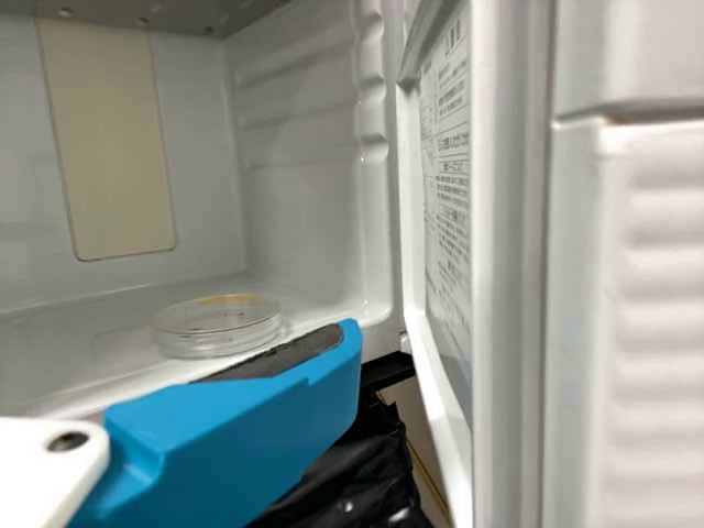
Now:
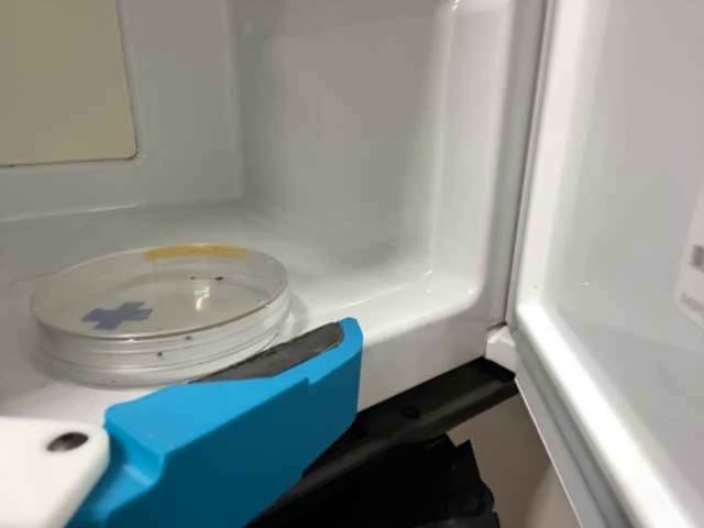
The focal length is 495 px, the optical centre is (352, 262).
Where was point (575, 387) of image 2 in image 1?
[420, 343]
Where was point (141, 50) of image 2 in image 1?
[178, 179]
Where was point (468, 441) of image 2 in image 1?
[394, 402]
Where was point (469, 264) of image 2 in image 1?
[384, 295]
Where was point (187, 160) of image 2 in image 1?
[209, 247]
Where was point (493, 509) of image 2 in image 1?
[406, 435]
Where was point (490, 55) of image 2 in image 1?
[379, 183]
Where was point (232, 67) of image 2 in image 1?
[238, 184]
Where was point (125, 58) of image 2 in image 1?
[169, 185]
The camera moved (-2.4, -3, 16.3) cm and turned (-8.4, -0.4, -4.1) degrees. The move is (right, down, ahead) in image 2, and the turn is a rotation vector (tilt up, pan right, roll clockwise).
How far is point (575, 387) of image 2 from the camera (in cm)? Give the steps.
In image 1: (420, 343)
Lens distortion: small
With the camera's turn undone = (420, 343) rotated by (8.4, 0.4, 4.1) degrees = (419, 275)
Disparity in x = 419 - 575 = -156 px
Pixels from centre = 419 - 352 = 67 px
Depth = (focal length * move right - pixels from centre * move ahead) / disparity = (495 * (-2.4) - 67 * 16.3) / (-156) = (-1188 - 1092.1) / (-156) = -2280.1 / (-156) = 14.6 cm
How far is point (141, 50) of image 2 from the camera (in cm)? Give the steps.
In image 1: (178, 179)
Lens distortion: small
With the camera's turn undone = (178, 179) rotated by (8.4, 0.4, 4.1) degrees = (185, 90)
Disparity in x = 185 - 141 = 44 px
Pixels from centre = 185 - 352 = -167 px
Depth = (focal length * move right - pixels from centre * move ahead) / disparity = (495 * (-2.4) - (-167) * 16.3) / 44 = (-1188 - (-2722.1)) / 44 = 1534.1 / 44 = 34.9 cm
